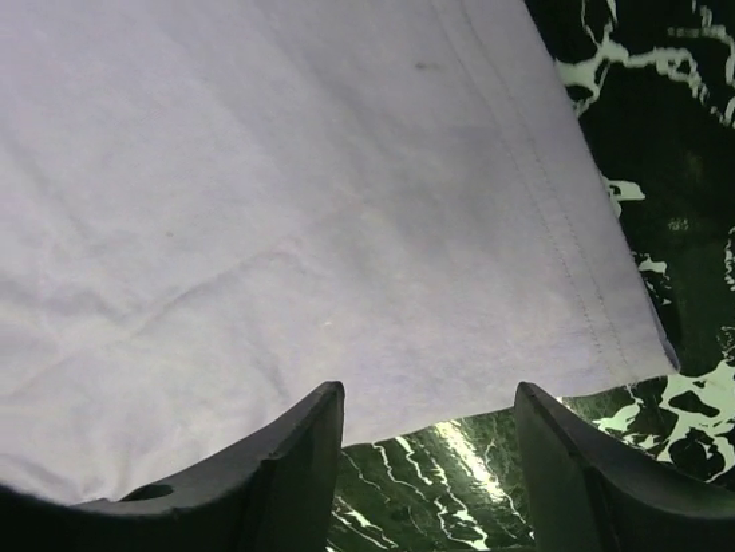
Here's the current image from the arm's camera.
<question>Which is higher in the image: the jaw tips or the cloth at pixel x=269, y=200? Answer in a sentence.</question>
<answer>The cloth at pixel x=269, y=200 is higher in the image.</answer>
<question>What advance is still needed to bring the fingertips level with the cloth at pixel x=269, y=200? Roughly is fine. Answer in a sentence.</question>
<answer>Along the gripper's pointing direction, the cloth lies ahead of the fingertips by 62 mm.</answer>
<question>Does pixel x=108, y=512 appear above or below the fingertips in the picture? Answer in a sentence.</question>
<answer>Pixel x=108, y=512 appears below the fingertips in the picture.</answer>
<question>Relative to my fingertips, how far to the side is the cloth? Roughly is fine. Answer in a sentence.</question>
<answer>To line the gripper up with the cloth, it needs to move 52 mm left.</answer>
